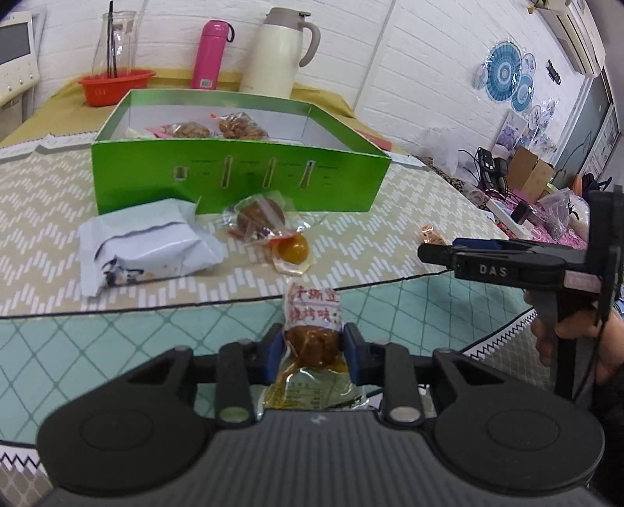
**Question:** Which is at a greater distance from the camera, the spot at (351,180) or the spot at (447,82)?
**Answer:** The spot at (447,82), by depth.

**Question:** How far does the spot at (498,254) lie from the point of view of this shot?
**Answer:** Close to 18.9 cm.

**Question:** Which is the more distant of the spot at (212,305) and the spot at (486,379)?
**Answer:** The spot at (212,305), by depth.

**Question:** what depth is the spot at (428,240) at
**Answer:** Around 29.2 cm.

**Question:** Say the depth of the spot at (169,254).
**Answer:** Depth: 16.0 cm.

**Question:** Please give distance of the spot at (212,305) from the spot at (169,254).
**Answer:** ~4.1 cm

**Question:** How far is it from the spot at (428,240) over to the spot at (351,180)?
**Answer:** It's about 10.3 cm.

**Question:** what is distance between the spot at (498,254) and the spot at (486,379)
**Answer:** 14.6 cm or so.

